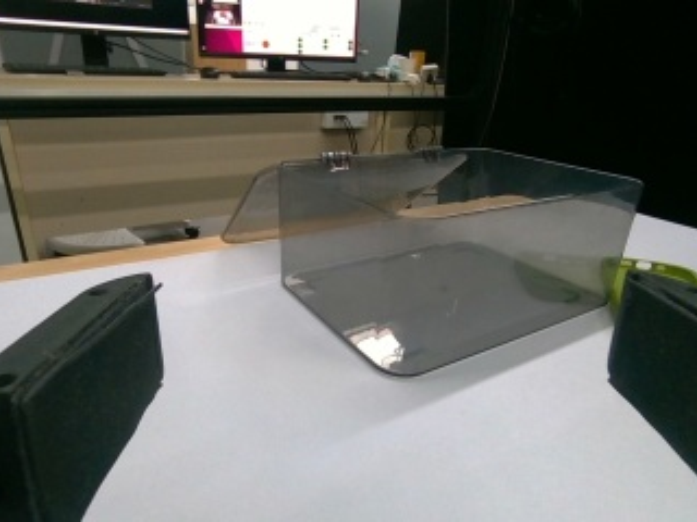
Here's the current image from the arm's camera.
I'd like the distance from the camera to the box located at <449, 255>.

about 25.3 centimetres

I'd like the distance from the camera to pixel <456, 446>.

about 22.8 centimetres

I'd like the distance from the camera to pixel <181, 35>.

about 163.3 centimetres

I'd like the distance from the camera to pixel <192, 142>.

about 141.0 centimetres

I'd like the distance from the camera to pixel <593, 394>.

about 27.3 centimetres

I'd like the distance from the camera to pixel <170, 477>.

about 20.1 centimetres

